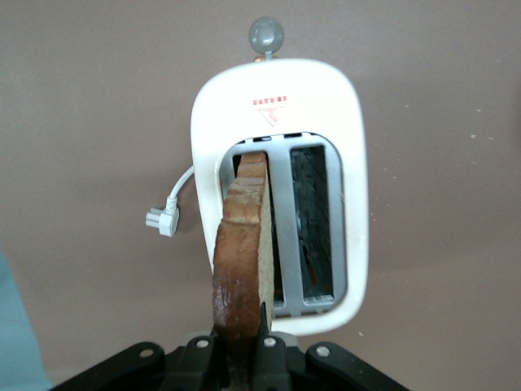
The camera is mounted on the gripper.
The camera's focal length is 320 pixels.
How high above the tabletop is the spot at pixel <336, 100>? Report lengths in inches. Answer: 6.4
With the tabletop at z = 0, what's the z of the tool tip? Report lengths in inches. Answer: 9.6
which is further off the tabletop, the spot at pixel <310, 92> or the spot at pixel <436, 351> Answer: spot at pixel <310, 92>
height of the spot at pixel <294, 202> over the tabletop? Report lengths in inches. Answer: 6.2
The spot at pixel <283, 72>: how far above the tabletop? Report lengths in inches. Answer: 6.3
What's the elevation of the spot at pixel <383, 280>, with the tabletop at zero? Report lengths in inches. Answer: 0.0
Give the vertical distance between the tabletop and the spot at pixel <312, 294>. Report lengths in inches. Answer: 6.0
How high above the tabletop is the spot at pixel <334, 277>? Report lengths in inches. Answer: 6.2
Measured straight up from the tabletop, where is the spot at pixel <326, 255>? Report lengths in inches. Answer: 6.0
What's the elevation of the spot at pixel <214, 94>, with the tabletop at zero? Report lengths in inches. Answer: 6.3
